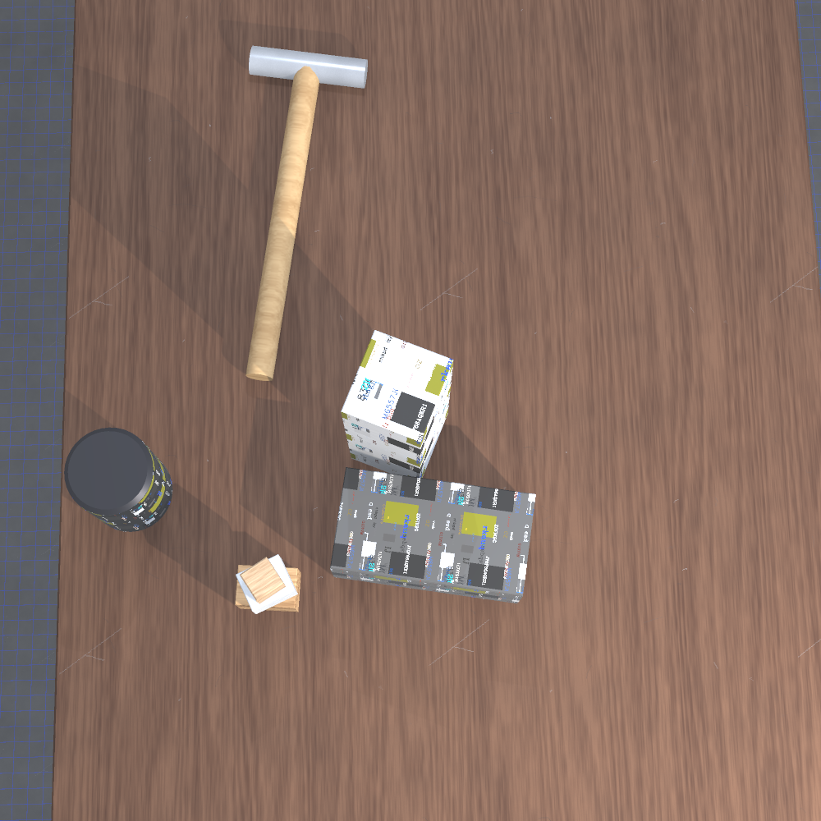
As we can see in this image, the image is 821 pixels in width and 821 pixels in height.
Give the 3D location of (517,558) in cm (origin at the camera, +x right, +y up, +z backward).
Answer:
(9.0, -12.5, -124.7)

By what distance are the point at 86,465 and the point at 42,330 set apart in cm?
107.9

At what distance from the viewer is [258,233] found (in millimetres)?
1385

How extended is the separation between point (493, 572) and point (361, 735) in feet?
0.619

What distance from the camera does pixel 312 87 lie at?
4.566 ft

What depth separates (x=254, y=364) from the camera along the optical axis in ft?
4.370

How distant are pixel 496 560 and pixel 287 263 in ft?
1.113

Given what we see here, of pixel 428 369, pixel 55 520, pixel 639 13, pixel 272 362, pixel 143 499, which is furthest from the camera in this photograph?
pixel 55 520

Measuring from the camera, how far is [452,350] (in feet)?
4.461

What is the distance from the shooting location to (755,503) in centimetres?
132.8

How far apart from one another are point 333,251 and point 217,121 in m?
0.171

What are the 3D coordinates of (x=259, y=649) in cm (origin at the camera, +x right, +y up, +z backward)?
(-13.3, -21.1, -130.1)

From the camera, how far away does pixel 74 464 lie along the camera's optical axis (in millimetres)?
1226

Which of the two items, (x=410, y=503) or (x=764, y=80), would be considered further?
(x=764, y=80)

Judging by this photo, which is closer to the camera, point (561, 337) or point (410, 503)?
point (410, 503)

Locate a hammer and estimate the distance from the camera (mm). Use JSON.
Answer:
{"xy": [290, 182], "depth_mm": 1368}

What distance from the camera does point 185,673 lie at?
129.7 cm

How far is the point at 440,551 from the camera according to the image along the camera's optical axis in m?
1.248
